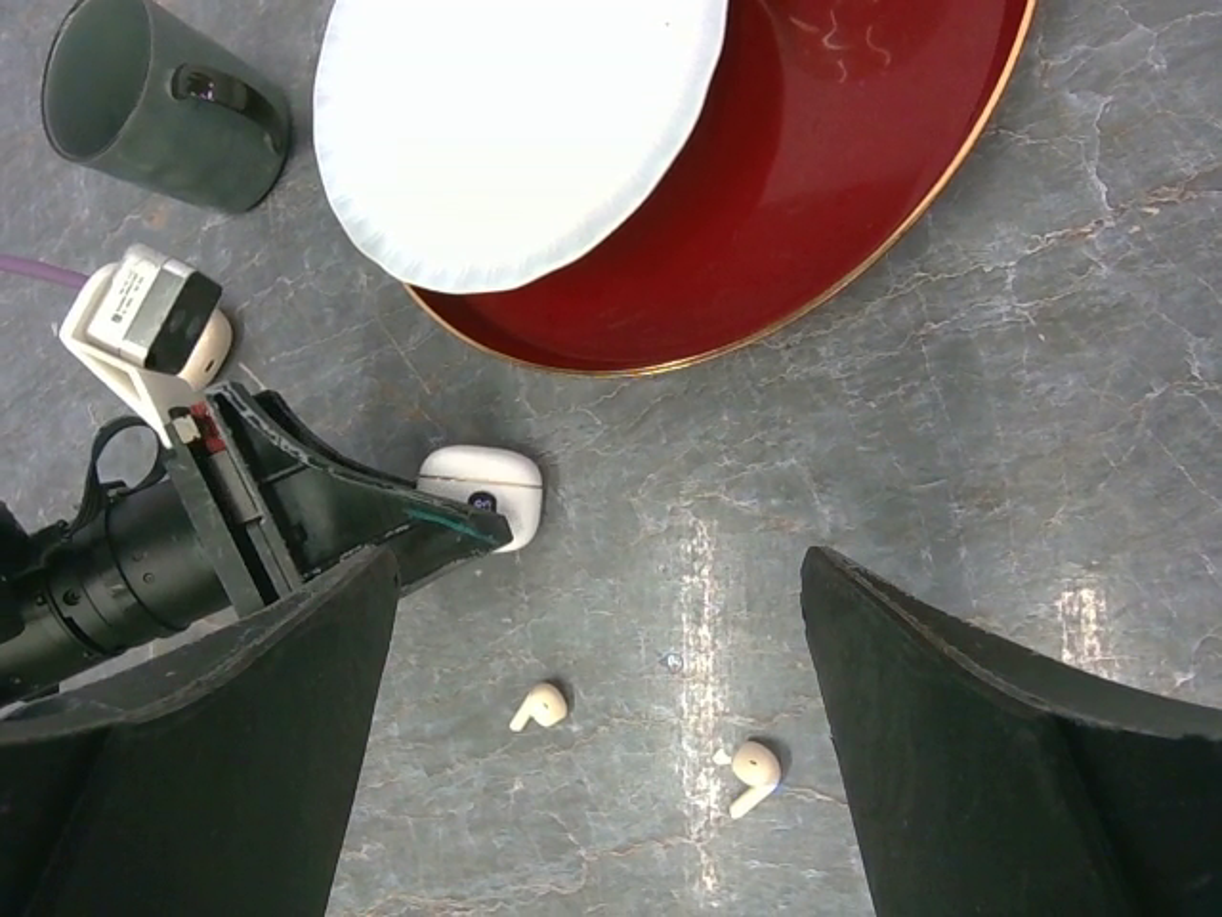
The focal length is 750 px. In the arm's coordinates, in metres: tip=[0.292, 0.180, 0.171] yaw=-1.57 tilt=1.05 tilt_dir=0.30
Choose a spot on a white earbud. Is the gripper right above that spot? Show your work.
White earbud: pixel (753, 763)
Going straight down, the gripper lands at: (785, 552)
Error right in the image ~ -0.012 m
Error up in the image ~ -0.079 m
Image right, in the arm's axes = (cos(yaw), sin(yaw)) = (cos(-1.57), sin(-1.57)) = (0.001, -1.000)
Image up, in the arm's axes = (-sin(yaw), cos(yaw)) = (1.000, 0.001)
Move = error right * image right + error up * image up = -0.012 * (0.001, -1.000) + (-0.079) * (1.000, 0.001) = (-0.079, 0.012) m
Goal = tip + move = (0.292, 0.180) + (-0.079, 0.012) = (0.213, 0.192) m
Length of the move = sqrt((-0.079)**2 + 0.012**2) = 0.080 m
Lined up (within 0.02 m)? 0.080 >= 0.02, so no
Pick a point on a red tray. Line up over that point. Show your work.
Red tray: pixel (846, 109)
Going straight down, the gripper lands at: (785, 552)
Error right in the image ~ 0.031 m
Error up in the image ~ 0.169 m
Image right, in the arm's axes = (cos(yaw), sin(yaw)) = (cos(-1.57), sin(-1.57)) = (0.001, -1.000)
Image up, in the arm's axes = (-sin(yaw), cos(yaw)) = (1.000, 0.001)
Move = error right * image right + error up * image up = 0.031 * (0.001, -1.000) + 0.169 * (1.000, 0.001) = (0.169, -0.031) m
Goal = tip + move = (0.292, 0.180) + (0.169, -0.031) = (0.461, 0.149) m
Length of the move = sqrt(0.169**2 + (-0.031)**2) = 0.172 m
Lined up to begin with (within 0.02 m)? 0.172 >= 0.02, so no
